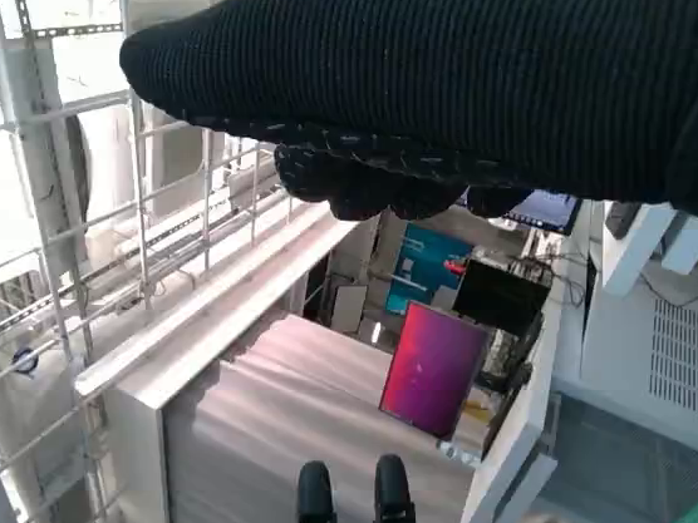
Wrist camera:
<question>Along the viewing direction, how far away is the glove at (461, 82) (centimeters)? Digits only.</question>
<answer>6.2</answer>
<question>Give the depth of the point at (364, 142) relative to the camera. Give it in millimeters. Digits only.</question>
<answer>72</answer>
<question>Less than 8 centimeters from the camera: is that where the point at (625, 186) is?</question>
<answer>yes</answer>
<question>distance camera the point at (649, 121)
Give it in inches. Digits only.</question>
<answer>2.2</answer>
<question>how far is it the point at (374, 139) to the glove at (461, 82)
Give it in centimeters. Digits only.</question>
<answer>1.5</answer>
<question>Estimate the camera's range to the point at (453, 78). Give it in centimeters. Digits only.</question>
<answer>6.3</answer>
